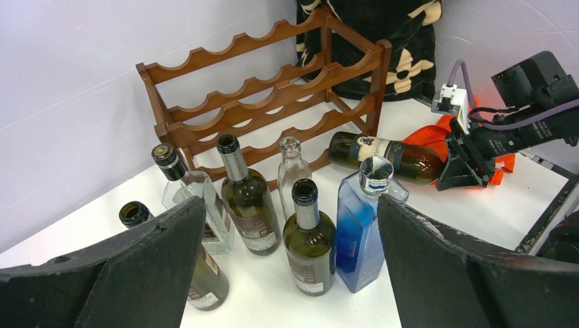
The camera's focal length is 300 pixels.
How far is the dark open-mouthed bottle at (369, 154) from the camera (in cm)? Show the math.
Actual size ≈ 21.7 cm
Endpoints: (330, 146), (442, 170)
Size in the image = sqrt((442 - 330)^2 + (170 - 146)^2) = 115 px
Depth = focal length * actual size / size in the image = 300 * 21.7 / 115 = 56.6 cm
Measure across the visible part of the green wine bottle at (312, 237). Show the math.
Actual size ≈ 7.0 cm
Endpoints: (283, 237), (335, 237)
Size in the image = 335 - 283 = 52 px
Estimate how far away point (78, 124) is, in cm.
60.6
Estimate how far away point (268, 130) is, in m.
0.803
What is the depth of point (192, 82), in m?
0.725
